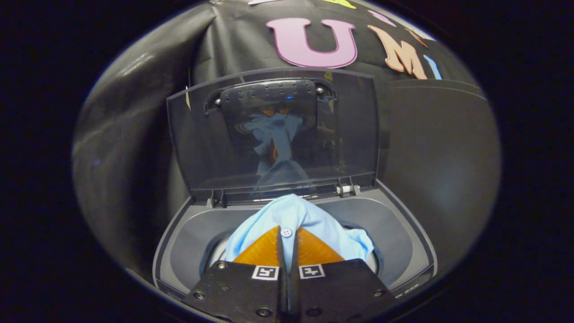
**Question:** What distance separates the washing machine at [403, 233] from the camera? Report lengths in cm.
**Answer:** Roughly 13.2 cm

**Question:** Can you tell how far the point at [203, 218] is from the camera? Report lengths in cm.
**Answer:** Roughly 21.0 cm

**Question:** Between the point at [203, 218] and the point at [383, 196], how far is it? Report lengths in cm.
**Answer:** Roughly 31.4 cm

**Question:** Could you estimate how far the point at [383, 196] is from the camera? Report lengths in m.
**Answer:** Roughly 0.209 m

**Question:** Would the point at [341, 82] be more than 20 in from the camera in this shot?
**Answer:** No

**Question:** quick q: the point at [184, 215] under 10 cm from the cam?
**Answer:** No

